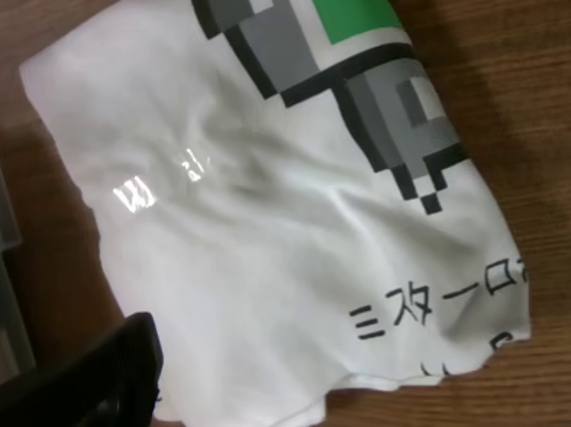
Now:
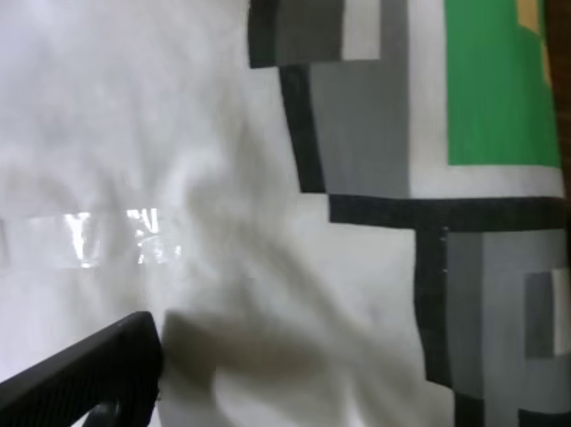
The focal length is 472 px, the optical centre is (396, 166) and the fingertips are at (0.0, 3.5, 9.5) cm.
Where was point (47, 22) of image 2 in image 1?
[78, 69]
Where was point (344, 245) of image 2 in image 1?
[299, 117]
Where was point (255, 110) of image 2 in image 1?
[220, 62]
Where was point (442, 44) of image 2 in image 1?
out of view
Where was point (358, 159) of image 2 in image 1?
[286, 65]
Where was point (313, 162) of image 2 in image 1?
[264, 78]
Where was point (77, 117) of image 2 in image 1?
[118, 117]
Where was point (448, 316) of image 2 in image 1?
[366, 125]
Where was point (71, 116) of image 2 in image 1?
[114, 118]
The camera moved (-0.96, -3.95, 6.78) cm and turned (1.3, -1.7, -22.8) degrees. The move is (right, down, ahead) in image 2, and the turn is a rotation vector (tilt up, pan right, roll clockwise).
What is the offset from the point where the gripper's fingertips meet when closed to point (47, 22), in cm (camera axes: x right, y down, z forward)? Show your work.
In image 1: (78, 69)
Lens distortion: small
Without the rotation = (78, 69) rotated by (-1.3, 1.7, 22.8) degrees = (158, -28)
Disparity in x = 158 - 47 = 111 px
Pixels from centre = 158 - 396 = -238 px
Depth = (focal length * move right - pixels from centre * move ahead) / disparity = (472 * (-0.96) - (-238) * 6.78) / 111 = (-453.12 - (-1613.64)) / 111 = 1160.52 / 111 = 10.5 cm
Right of the camera ≈ -7.9 cm
Down from the camera ≈ -3.3 cm
Offset = (right, down, depth) - fingertips = (-7.9, -3.3, 10.5) - (0.0, 3.5, 9.5) = (-7.9, -6.8, 1.0) cm
Is that point where the fingertips would close? no
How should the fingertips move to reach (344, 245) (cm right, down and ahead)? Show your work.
In image 1: (299, 117)
Lens distortion: small
Without the rotation = (299, 117) rotated by (-1.3, 1.7, 22.8) degrees = (338, 97)
Disparity in y = 97 - 245 = -148 px
Pixels from centre = 97 - 166 = -69 px
Depth = (focal length * move down - pixels from centre * move ahead) / disparity = (472 * (-3.95) - (-69) * 6.78) / (-148) = (-1864.4 - (-467.82)) / (-148) = -1396.58 / (-148) = 9.4 cm
Right of the camera = (x - centre x) * depth / focal length = (344 - 396) * 9.4 / 472 = -1.0 cm
Down from the camera = (y - centre y) * depth / focal length = (245 - 166) * 9.4 / 472 = 1.6 cm
Offset = (right, down, depth) - fingertips = (-1.0, 1.6, 9.4) - (0.0, 3.5, 9.5) = (-1.0, -1.9, -0.1) cm
Is that point where the fingertips would close? maybe
